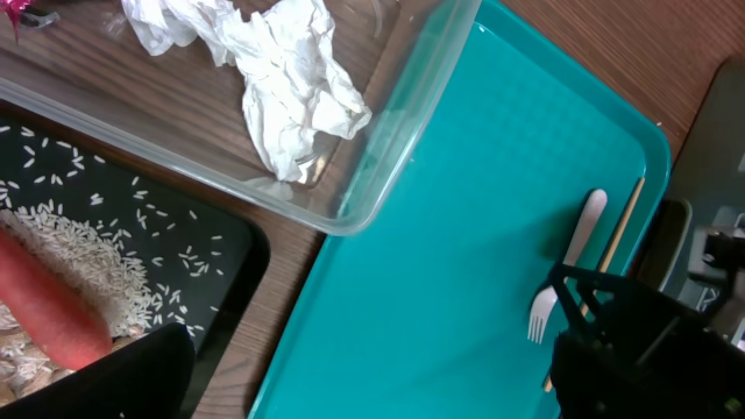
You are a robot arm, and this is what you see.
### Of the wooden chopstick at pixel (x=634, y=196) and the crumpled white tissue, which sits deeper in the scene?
the wooden chopstick

